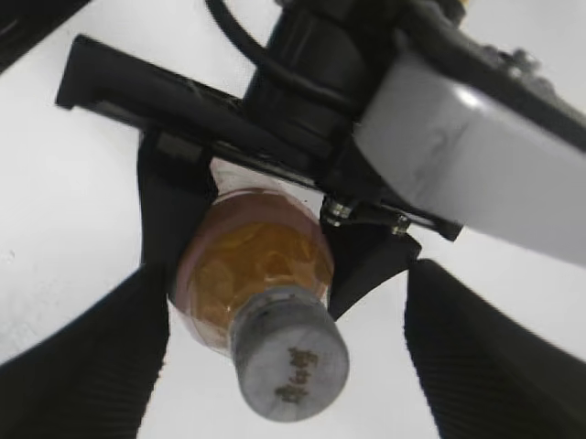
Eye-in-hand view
Straight-line distance, gripper fingertips to the grey cap seen at (289, 352)?
1.6 centimeters
